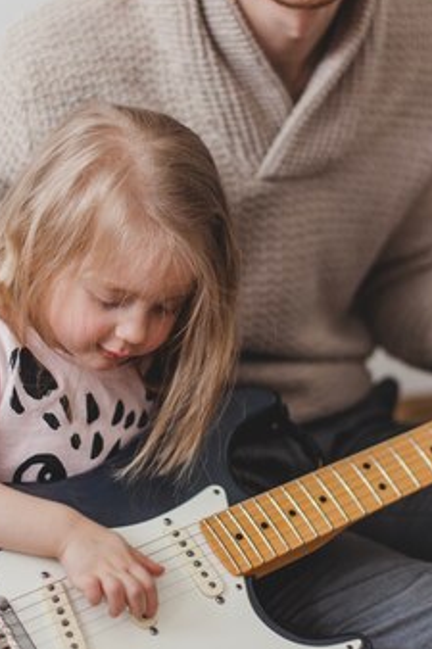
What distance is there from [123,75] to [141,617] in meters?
0.45

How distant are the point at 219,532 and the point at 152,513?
0.05 meters

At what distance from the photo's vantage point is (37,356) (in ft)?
3.42

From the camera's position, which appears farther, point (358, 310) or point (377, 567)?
point (358, 310)

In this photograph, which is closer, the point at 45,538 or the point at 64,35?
the point at 45,538

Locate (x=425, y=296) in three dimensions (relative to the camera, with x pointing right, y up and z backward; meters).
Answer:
(0.20, 0.03, -1.38)

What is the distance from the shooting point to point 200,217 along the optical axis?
1.02 meters

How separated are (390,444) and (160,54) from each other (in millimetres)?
370

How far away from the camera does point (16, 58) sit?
117 cm

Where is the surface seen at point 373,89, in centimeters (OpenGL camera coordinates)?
(14, 21, -127)

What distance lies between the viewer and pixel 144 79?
3.91 ft

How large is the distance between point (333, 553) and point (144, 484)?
0.66 ft

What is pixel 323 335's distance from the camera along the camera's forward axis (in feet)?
4.30

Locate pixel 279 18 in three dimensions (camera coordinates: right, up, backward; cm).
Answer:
(5, 25, -118)

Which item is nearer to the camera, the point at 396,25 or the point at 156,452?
the point at 156,452

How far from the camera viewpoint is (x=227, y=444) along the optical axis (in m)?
1.09

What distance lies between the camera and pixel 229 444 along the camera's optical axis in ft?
3.58

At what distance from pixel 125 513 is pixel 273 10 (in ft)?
1.42

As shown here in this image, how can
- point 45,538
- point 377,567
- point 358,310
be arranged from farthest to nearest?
1. point 358,310
2. point 377,567
3. point 45,538

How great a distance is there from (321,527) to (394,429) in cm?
28

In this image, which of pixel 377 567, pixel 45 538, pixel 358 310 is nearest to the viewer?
pixel 45 538

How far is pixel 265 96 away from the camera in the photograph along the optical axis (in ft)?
3.94

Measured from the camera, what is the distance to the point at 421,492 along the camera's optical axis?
4.22ft
